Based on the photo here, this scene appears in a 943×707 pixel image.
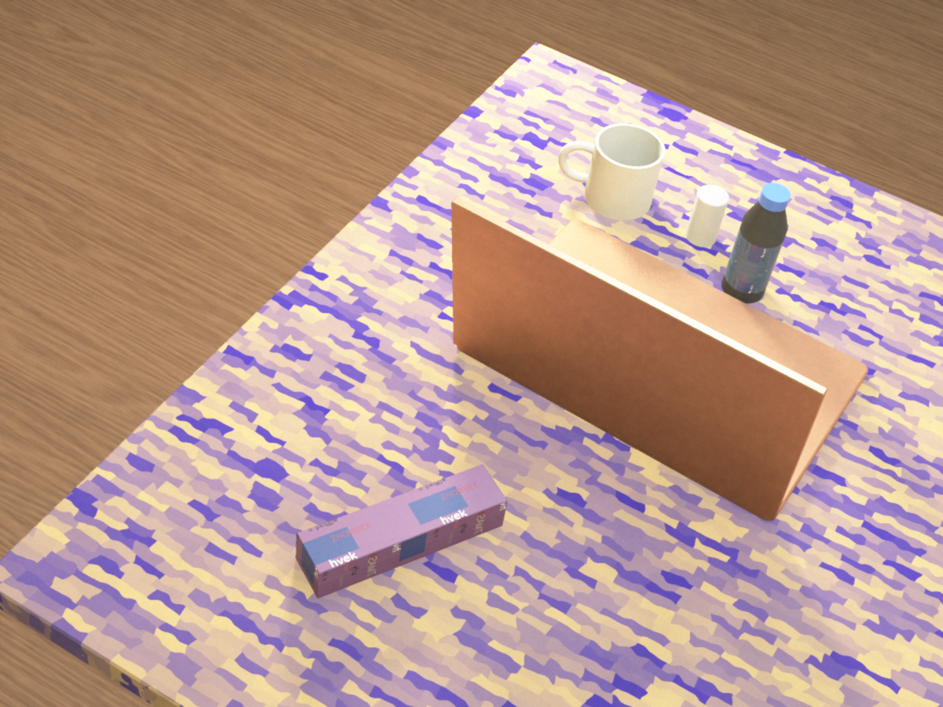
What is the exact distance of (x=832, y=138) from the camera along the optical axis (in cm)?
311.5

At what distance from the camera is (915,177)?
3.05 meters

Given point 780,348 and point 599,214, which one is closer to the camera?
point 780,348

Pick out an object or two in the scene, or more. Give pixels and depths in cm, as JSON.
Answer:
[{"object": "bottle", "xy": [757, 245], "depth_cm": 145.0}, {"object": "mug", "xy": [614, 179], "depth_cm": 154.2}]

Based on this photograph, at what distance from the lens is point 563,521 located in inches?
50.66

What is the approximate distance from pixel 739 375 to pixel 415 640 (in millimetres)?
352

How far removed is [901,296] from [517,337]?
0.48m

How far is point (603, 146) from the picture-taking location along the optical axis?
158.7cm

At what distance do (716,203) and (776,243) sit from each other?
9.9 cm

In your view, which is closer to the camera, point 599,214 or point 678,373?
point 678,373

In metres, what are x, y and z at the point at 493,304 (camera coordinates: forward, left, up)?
(1.312, -0.020, 0.046)

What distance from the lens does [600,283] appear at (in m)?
1.19

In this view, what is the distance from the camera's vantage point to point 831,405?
1.41 m

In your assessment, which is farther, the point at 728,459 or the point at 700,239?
the point at 700,239

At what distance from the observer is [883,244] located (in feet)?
5.25

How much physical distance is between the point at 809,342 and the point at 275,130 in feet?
5.61

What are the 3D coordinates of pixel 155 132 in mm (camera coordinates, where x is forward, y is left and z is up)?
(2879, 647, 454)

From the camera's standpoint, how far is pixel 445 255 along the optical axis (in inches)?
59.44
